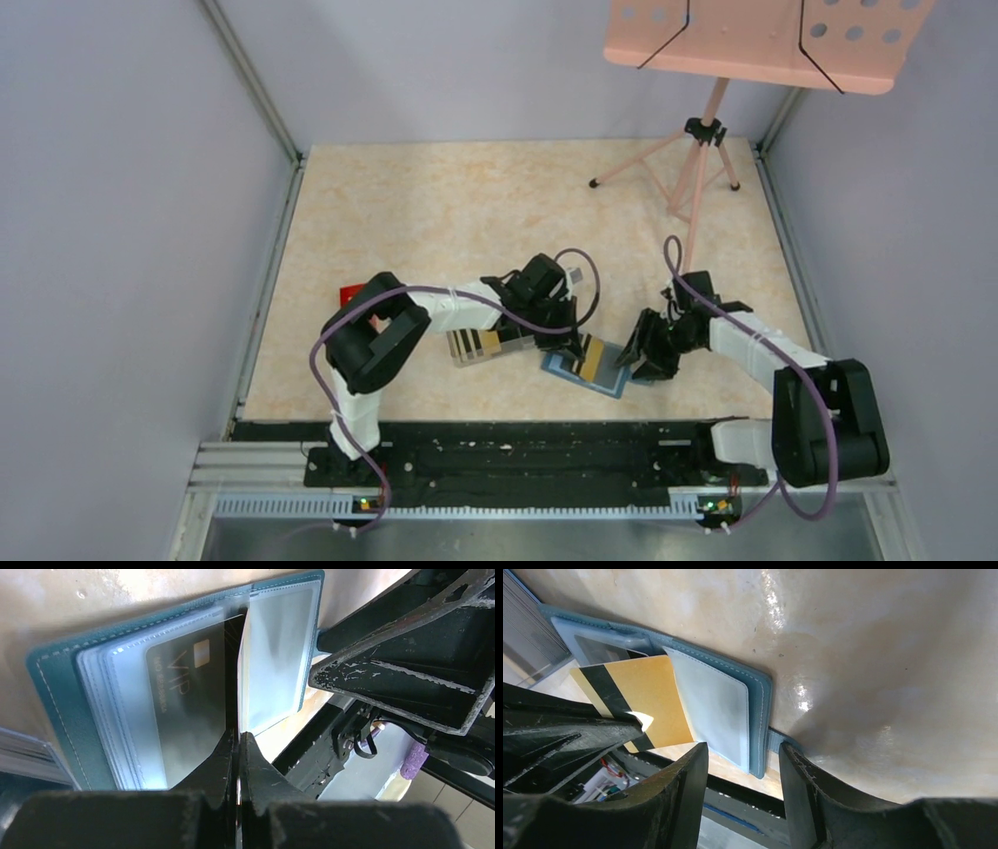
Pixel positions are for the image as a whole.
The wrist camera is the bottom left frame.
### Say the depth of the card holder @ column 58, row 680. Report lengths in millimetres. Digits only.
96

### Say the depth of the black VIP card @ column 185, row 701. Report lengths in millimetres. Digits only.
136

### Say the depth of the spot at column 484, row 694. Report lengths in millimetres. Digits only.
134

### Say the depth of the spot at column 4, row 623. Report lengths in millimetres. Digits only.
84

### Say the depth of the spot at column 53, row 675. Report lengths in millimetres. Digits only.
95

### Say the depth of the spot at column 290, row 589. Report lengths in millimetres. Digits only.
160

